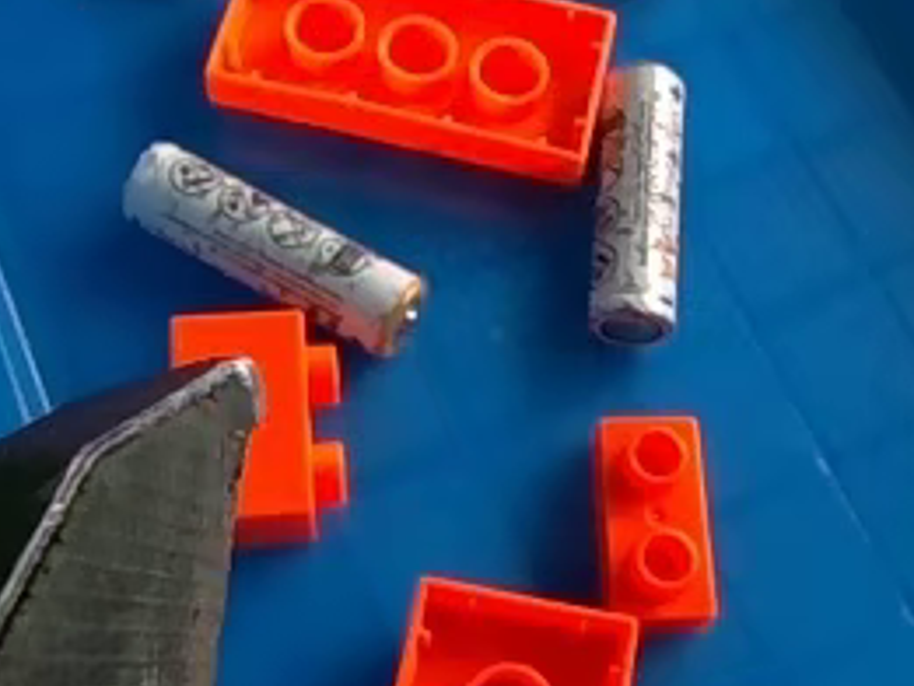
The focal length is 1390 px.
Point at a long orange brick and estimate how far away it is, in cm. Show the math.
Position in the image: (404, 54)
Endpoints: (225, 13), (599, 102)
Size in the image = sqrt((599 - 225)^2 + (102 - 13)^2) = 384 px
Physical size ≈ 5.7 cm
Distance from the camera = focal length * physical size / size in the image = 1390 * 5.7 / 384 = 20.6 cm
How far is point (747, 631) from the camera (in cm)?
19.0
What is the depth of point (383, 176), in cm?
21.2
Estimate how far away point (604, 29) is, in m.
0.218
